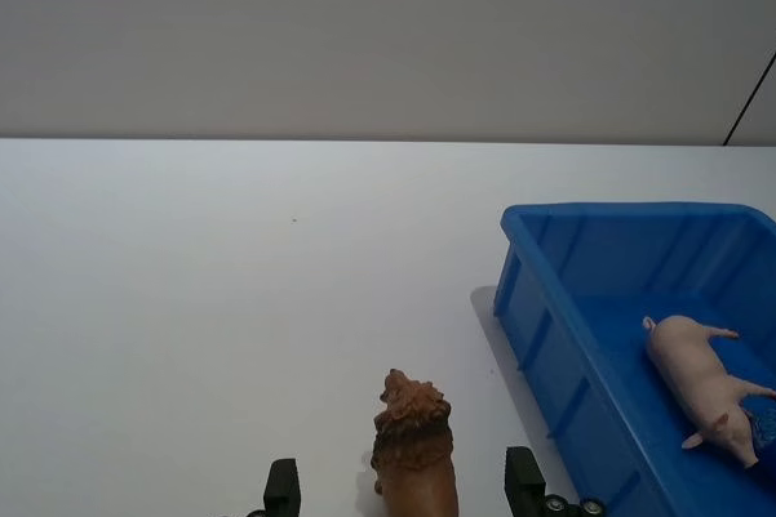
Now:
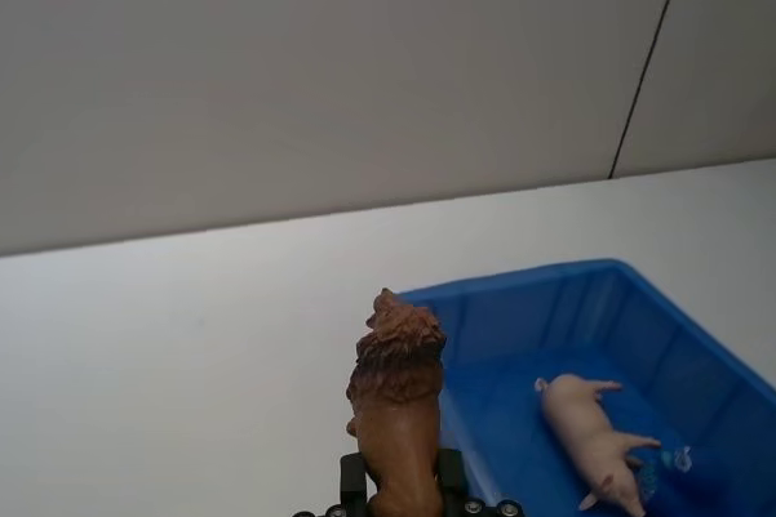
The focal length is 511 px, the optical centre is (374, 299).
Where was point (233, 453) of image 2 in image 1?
[327, 342]
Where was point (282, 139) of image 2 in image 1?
[393, 54]
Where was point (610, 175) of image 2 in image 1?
[724, 143]
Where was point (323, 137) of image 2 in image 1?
[435, 57]
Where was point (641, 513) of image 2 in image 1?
[753, 459]
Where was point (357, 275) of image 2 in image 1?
[454, 200]
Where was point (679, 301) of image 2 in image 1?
out of view
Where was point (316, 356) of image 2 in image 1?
[412, 268]
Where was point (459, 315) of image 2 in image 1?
[573, 238]
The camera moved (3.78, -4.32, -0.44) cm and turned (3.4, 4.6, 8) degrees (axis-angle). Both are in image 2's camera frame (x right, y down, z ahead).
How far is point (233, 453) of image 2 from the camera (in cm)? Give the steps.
Match in image 1: (327, 342)
Lens distortion: small
Corrected for the turn = (327, 342) rotated by (-3.4, -4.6, -8) degrees = (294, 382)
Parallax in y = 382 − 453 = -71 px
Pixels from centre = 382 − 299 = 83 px
Depth = (focal length × move down − pixels from centre × move ahead) ÷ parallax = (511 × (-4.32) − 83 × (-0.44)) ÷ (-71) = (-2207.52 − (-36.52)) ÷ (-71) = -2171 ÷ (-71) = 30.6 cm
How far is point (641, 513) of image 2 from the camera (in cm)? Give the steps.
Match in image 1: (753, 459)
Lens distortion: small
Corrected for the turn = (753, 459) rotated by (-3.4, -4.6, -8) degrees = (718, 433)
Parallax in y = 433 − 513 = -80 px
Pixels from centre = 433 − 299 = 134 px
Depth = (focal length × move down − pixels from centre × move ahead) ÷ parallax = (511 × (-4.32) − 134 × (-0.44)) ÷ (-80) = (-2207.52 − (-58.96)) ÷ (-80) = -2148.56 ÷ (-80) = 26.9 cm
